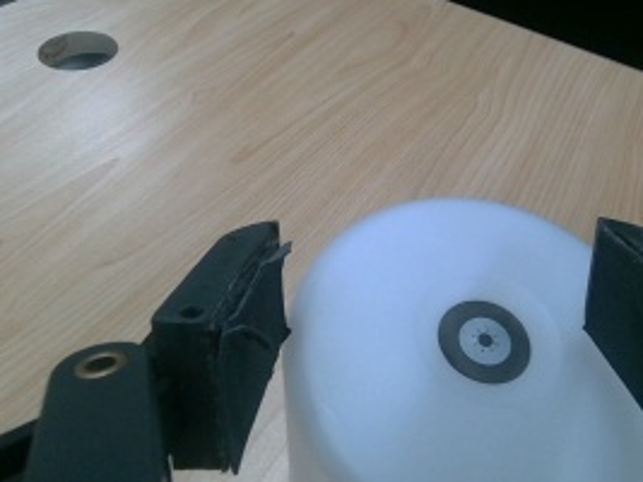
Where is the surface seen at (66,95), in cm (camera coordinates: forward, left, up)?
(34.1, 15.7, 9.1)

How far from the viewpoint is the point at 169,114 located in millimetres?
333

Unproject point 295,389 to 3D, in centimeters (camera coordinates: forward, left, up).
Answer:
(9.2, 0.4, -2.5)

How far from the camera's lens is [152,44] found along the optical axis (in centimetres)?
38.2

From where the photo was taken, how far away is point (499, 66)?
0.387m

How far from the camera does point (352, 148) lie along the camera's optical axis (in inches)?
12.58

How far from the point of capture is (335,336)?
0.095 meters

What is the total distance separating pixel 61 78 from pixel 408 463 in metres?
0.347

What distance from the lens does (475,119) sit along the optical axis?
34.4 cm

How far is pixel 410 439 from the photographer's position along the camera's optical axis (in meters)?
0.095

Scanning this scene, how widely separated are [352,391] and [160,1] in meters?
0.409

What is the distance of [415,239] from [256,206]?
0.573 feet

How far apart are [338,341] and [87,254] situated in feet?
0.672

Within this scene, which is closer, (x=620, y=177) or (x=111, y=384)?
(x=111, y=384)

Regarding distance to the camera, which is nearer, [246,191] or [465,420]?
[465,420]

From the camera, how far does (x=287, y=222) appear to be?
280 mm

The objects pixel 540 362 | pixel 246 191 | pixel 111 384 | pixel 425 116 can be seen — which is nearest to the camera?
pixel 111 384

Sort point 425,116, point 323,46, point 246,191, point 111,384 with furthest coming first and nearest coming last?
point 323,46
point 425,116
point 246,191
point 111,384

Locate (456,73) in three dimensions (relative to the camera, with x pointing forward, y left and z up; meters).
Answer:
(0.378, -0.101, 0.125)

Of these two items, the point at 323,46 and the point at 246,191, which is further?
the point at 323,46

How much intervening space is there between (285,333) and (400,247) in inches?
1.50

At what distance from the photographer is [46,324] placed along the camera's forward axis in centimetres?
24.0
